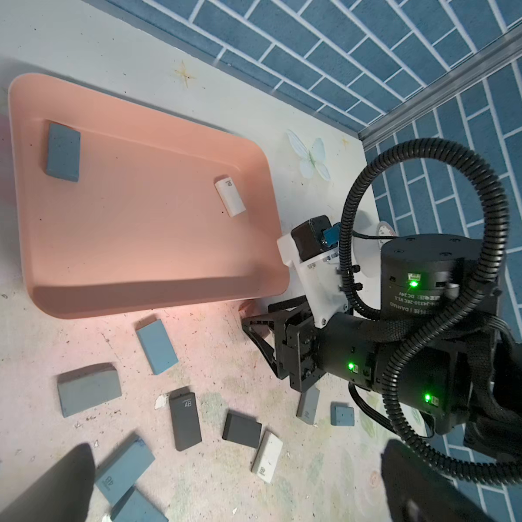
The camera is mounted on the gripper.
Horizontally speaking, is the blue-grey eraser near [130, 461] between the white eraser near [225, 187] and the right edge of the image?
No.
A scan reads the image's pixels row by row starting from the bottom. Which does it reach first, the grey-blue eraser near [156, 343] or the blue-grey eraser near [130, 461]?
The blue-grey eraser.
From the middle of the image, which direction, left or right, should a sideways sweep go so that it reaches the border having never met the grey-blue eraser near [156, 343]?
Right.
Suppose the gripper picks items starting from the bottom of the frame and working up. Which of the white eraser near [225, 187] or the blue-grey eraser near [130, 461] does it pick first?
The blue-grey eraser.
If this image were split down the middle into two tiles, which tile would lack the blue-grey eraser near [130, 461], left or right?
Right.
